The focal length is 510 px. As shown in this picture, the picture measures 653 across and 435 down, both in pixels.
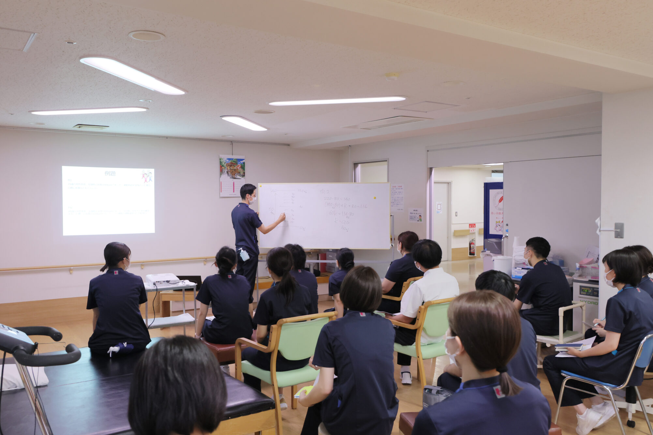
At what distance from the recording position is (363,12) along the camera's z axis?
2.29 m

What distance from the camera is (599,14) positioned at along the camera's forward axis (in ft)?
8.41

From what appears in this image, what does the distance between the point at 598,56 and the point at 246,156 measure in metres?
5.63

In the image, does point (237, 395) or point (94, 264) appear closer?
point (237, 395)

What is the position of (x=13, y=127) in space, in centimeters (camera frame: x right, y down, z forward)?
(-391, -112, 616)

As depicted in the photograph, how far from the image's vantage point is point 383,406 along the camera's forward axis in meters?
2.25

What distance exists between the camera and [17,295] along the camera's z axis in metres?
6.22

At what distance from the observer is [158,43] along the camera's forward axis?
2983mm

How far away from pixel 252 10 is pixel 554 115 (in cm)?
424

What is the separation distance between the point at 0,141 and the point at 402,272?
516cm

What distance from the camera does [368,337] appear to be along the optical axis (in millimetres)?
2252

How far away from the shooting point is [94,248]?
677 centimetres

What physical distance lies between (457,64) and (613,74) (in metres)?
1.15

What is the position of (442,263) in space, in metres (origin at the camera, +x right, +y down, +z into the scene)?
(2.43, 0.96, 10.78)

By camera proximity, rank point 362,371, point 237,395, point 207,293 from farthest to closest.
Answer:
1. point 207,293
2. point 237,395
3. point 362,371

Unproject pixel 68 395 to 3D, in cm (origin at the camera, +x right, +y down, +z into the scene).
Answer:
(-142, 98, 272)

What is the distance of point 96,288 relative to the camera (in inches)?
133

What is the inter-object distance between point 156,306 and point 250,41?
510 centimetres

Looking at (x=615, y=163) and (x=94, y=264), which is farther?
(x=94, y=264)

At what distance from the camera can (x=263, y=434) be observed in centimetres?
275

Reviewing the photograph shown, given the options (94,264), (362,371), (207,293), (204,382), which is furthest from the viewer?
(94,264)

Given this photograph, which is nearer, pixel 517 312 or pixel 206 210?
pixel 517 312

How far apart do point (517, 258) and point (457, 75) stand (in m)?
2.88
